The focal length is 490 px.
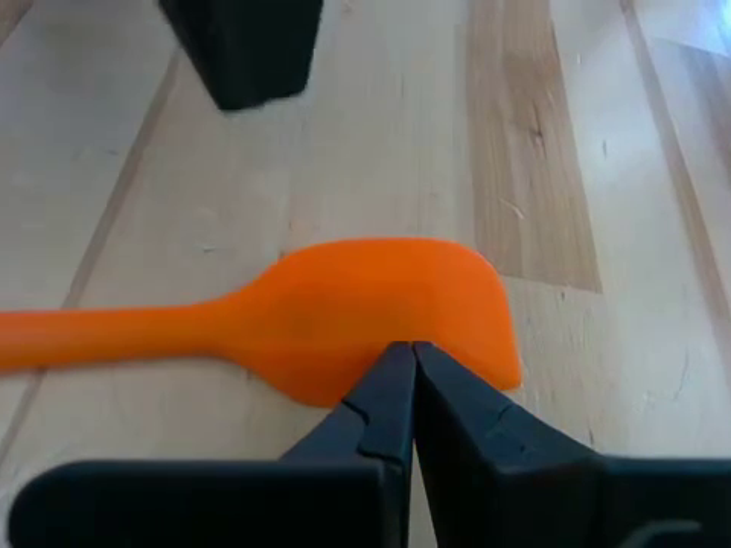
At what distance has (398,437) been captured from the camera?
64mm

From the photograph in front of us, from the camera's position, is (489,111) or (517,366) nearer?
(517,366)

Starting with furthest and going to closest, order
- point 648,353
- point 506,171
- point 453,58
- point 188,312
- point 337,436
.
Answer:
point 453,58 → point 506,171 → point 648,353 → point 188,312 → point 337,436

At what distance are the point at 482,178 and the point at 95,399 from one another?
0.108 metres

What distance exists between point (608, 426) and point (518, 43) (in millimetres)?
133

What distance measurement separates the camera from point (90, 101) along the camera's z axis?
12.5 centimetres

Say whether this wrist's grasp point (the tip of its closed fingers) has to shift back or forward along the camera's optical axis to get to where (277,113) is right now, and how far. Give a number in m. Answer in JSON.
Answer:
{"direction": "forward", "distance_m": 0.025}

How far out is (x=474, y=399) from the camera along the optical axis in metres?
0.075

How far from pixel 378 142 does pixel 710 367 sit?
10.4 centimetres

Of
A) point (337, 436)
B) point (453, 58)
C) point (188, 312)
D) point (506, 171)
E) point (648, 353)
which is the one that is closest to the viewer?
point (337, 436)

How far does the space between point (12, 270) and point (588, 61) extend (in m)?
0.187

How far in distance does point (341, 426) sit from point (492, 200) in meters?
0.089

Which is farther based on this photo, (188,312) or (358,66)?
(358,66)

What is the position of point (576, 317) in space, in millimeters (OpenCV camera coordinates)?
(52, 11, 122)

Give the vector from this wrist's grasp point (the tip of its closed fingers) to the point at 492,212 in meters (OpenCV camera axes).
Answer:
(0.024, -0.037, 0.025)

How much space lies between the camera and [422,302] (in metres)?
0.108

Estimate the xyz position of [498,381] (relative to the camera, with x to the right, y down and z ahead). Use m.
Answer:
(0.028, 0.023, 0.105)

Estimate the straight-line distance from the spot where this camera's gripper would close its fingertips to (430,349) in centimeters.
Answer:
1.1

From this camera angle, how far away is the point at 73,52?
132 mm

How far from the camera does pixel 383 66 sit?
0.504 ft

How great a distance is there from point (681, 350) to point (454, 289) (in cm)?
6.3

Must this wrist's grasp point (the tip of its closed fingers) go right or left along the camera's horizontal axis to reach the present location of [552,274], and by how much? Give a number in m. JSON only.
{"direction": "right", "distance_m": 0.038}

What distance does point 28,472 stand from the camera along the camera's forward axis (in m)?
0.084

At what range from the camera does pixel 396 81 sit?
15.1cm

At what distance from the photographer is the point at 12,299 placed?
9.6cm

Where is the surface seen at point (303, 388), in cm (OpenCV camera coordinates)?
(-1.2, 2.3, 10.0)
